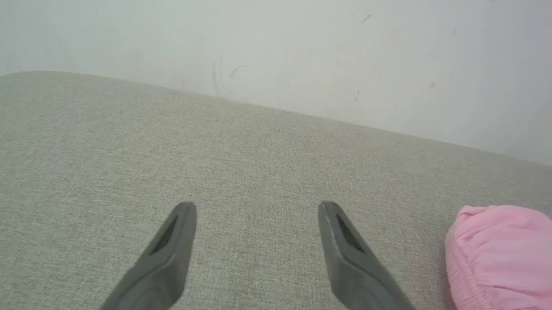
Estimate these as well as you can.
The camera sees the gathered waistband at (473, 300) at a depth of 179 millimetres.
Of the two, the spot at (464, 116) and the spot at (207, 208), the farther is the spot at (464, 116).
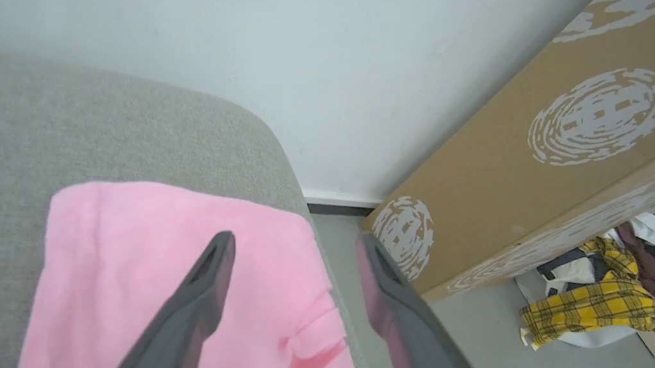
The camera sees the box at (528, 183) at a depth of 546 millimetres.
Of the two, the spot at (540, 267) and the spot at (394, 90), the farther is the spot at (540, 267).
